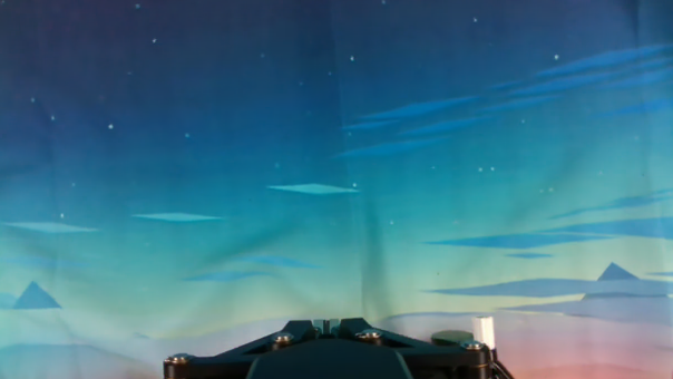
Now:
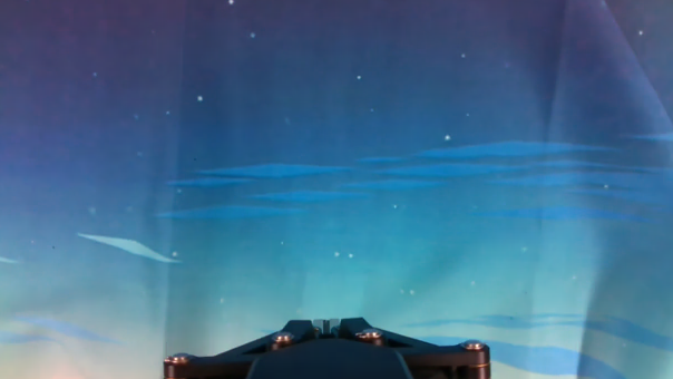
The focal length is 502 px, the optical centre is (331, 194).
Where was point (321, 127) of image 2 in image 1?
[451, 66]
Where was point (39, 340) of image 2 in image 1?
[248, 280]
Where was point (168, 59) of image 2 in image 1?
[319, 31]
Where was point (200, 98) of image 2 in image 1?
[349, 59]
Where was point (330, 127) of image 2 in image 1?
[458, 64]
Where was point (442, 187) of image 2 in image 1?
[560, 99]
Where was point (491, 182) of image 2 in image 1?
[600, 87]
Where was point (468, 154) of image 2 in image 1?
[577, 67]
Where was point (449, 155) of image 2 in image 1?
[561, 71]
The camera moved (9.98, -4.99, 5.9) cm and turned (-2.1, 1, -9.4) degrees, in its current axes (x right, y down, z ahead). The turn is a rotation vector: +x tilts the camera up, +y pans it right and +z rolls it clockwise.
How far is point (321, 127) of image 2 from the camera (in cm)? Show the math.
In image 1: (451, 66)
Lens distortion: small
Corrected for the turn = (451, 66) rotated by (2.1, -1, 9.4) degrees = (464, 68)
Parallax in x = 464 − 321 = 143 px
Pixels from centre = 464 − 331 = 133 px
Depth = (focal length × move right − pixels from centre × move ahead) ÷ parallax = (502 × 9.98 − 133 × 5.9) ÷ 143 = (5009.96 − 784.7) ÷ 143 = 4225.26 ÷ 143 = 29.5 cm
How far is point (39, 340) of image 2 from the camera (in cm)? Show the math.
In image 1: (248, 280)
Lens distortion: small
Corrected for the turn = (248, 280) rotated by (2.1, -1, 9.4) degrees = (228, 246)
Parallax in x = 228 − 39 = 189 px
Pixels from centre = 228 − 331 = -103 px
Depth = (focal length × move right − pixels from centre × move ahead) ÷ parallax = (502 × 9.98 − (-103) × 5.9) ÷ 189 = (5009.96 − (-607.7)) ÷ 189 = 5617.66 ÷ 189 = 29.7 cm
